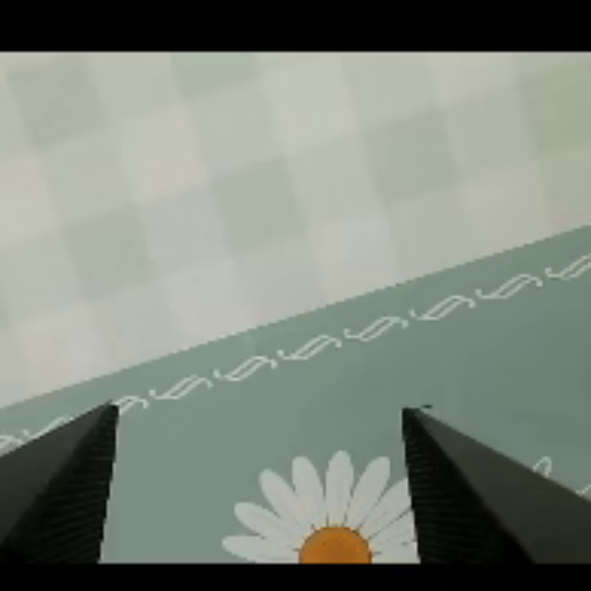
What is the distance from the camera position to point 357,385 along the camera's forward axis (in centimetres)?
37.2

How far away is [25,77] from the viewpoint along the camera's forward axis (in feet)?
1.151

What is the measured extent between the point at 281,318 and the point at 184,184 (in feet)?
0.268

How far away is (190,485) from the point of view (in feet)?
1.235

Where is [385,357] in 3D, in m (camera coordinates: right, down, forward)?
(0.045, 0.032, 0.371)

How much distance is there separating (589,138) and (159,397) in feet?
0.807

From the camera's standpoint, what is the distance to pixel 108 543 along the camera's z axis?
0.378 meters

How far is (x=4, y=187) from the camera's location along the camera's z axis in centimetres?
35.7

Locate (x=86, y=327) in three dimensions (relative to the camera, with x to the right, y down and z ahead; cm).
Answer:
(-10.5, 1.6, 36.6)

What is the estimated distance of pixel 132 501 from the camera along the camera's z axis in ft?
1.236

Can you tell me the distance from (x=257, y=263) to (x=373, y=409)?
9.5cm

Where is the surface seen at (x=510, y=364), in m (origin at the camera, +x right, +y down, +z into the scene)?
(0.108, 0.035, 0.372)

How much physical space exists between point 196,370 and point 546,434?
18.2 cm

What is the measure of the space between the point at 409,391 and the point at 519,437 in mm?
61

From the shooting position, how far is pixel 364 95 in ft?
1.162

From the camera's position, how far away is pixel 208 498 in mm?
377

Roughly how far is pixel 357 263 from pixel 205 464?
130mm

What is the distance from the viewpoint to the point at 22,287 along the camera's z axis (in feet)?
1.192
